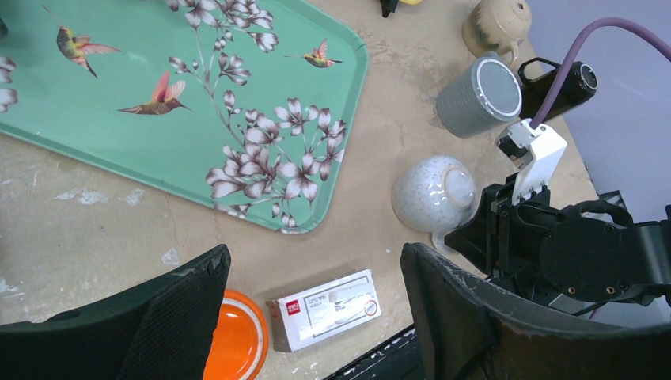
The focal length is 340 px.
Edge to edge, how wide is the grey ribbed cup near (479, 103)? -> 4.8in
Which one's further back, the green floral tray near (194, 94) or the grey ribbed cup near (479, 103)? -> The grey ribbed cup
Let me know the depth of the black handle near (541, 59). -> 23.8in
